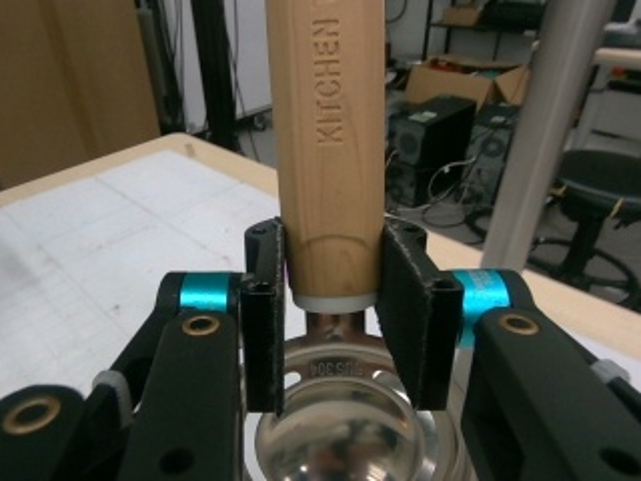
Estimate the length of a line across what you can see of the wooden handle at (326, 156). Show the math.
Physical size ≈ 2.4 cm
Endpoints: (279, 156), (381, 156)
Size in the image = 381 − 279 = 102 px
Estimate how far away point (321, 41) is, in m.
0.09
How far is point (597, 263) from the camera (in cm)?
141.6
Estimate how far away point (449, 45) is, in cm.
299.7
